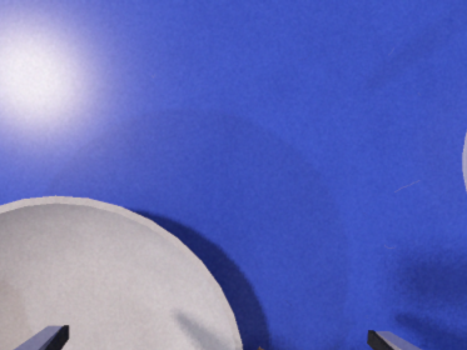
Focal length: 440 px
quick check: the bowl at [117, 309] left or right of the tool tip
left
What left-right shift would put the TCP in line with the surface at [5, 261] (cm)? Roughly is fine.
left 10 cm
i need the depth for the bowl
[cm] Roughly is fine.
22 cm
